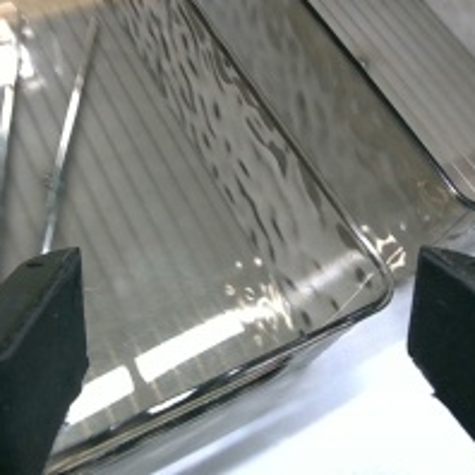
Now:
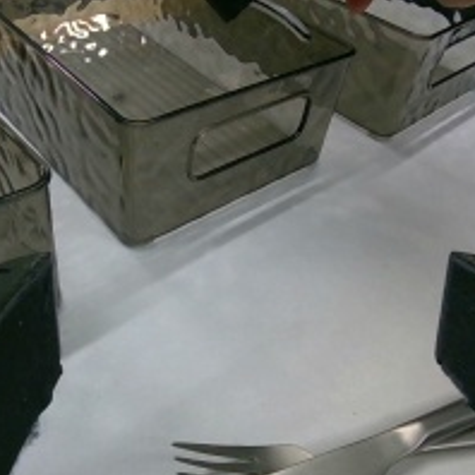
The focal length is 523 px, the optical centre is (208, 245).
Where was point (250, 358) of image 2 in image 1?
out of view
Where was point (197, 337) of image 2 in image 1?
[453, 421]
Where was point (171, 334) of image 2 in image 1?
[425, 412]
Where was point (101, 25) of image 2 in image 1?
out of view
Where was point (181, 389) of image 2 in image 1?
out of view
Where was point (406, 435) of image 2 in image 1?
out of view
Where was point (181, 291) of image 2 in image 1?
hidden
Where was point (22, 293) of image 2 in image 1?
on the gripper
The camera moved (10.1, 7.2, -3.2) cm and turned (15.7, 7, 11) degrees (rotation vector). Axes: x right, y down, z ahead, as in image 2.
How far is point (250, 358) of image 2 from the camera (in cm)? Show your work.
Match in image 1: out of view, so can't triangulate
Estimated depth ≈ 23.4 cm
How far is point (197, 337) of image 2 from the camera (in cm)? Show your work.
Match in image 1: (453, 421)
Lens distortion: small
Corrected for the turn = (453, 421) rotated by (-15.7, -7, -11) degrees = (449, 534)
Disparity in x = 449 − 197 = 252 px
Pixels from centre = 449 − 208 = 241 px
Depth = (focal length × move right − pixels from centre × move ahead) / disparity = (523 × 10.1 − 241 × (-3.2)) / 252 = (5282.3 − (-771.2)) / 252 = 6053.5 / 252 = 24.0 cm
